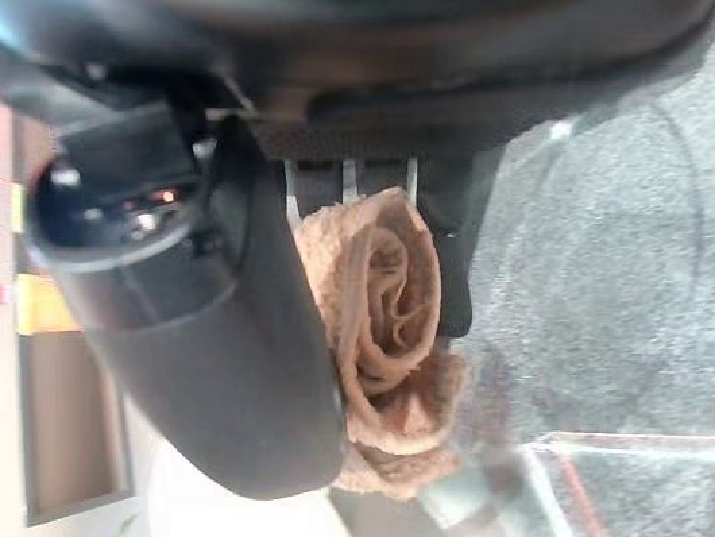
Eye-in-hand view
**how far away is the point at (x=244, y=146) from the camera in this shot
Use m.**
It's about 0.066 m away.

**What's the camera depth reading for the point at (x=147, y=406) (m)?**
That's 0.073 m.

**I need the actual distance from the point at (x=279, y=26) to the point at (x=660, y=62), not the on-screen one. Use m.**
Estimated: 0.056 m.

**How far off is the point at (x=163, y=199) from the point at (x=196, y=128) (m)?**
Somewhere around 0.012 m.

